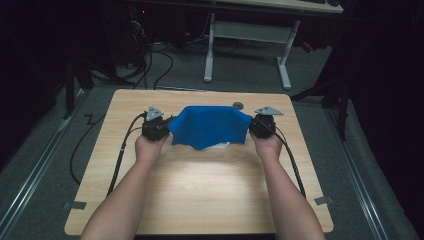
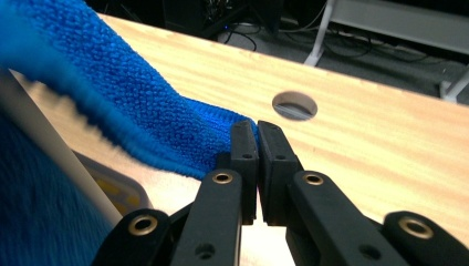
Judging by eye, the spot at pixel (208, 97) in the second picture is 27.4 centimetres from the camera.
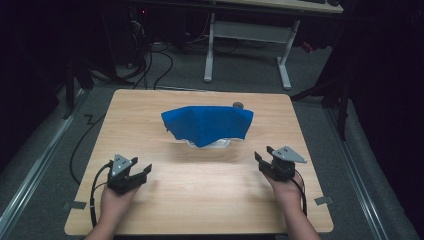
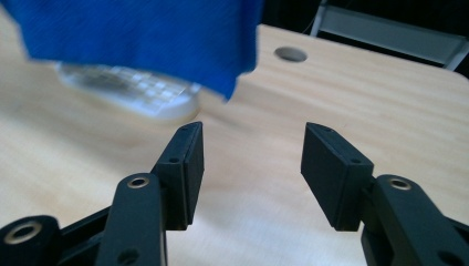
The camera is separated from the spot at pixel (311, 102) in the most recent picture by 27.9 centimetres.
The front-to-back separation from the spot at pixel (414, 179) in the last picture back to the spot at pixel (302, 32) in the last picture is 164.5 centimetres.
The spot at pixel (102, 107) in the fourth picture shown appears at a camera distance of 24.6 centimetres.
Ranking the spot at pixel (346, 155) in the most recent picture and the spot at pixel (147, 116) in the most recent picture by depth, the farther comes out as the spot at pixel (147, 116) in the most recent picture.
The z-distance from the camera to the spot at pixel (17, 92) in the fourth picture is 25.7 centimetres.
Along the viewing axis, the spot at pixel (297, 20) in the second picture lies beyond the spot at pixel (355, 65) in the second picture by 25.9 centimetres.
